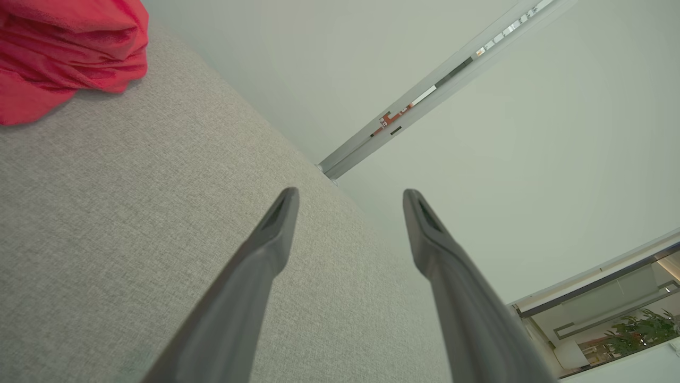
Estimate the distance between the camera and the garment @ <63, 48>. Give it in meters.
0.168 m
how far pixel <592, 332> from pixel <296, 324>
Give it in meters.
5.439 m
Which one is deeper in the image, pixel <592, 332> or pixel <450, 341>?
pixel <592, 332>
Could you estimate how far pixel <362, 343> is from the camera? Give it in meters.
0.287 m
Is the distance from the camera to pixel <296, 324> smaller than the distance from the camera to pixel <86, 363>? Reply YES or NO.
NO
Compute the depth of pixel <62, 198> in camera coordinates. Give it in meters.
0.157 m
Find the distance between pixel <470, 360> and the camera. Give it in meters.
0.054 m
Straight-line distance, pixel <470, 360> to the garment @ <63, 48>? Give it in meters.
0.282 m
